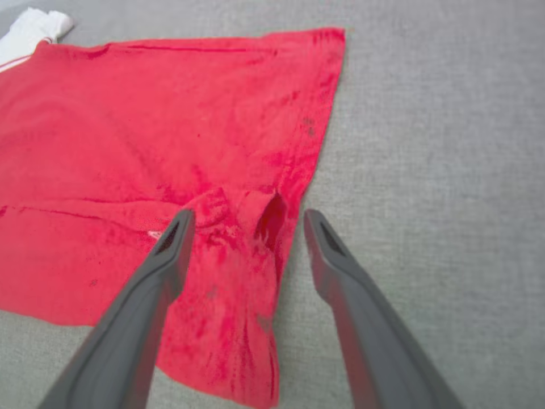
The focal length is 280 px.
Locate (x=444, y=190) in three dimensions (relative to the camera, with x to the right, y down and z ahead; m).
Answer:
(0.089, -0.008, 0.152)

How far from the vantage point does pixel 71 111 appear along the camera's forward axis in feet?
0.711

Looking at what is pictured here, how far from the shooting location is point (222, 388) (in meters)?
0.133

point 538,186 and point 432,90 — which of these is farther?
point 432,90

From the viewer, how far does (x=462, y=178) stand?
0.502ft

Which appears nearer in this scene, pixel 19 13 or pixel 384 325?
pixel 384 325

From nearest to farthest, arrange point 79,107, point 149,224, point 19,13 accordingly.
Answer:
point 149,224, point 79,107, point 19,13

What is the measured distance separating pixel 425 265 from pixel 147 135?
0.191 metres

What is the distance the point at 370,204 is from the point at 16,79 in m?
0.363

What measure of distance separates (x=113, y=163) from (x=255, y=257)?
0.127 m

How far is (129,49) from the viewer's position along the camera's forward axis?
0.764 ft

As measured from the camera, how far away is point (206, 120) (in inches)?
7.42

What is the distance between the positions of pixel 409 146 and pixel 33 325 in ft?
0.856

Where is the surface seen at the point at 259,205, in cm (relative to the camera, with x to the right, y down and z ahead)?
(-0.7, 0.0, 14.7)

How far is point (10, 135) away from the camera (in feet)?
0.716

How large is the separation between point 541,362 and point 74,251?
253mm

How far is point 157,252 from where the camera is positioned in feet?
0.268

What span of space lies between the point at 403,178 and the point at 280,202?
0.067 meters

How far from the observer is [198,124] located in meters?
0.189

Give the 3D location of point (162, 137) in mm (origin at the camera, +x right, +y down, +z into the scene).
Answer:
(-78, -48, 189)

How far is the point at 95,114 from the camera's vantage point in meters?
0.210

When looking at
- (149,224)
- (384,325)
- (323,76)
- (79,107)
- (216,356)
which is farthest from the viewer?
(79,107)

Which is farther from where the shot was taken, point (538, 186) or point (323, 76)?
point (323, 76)
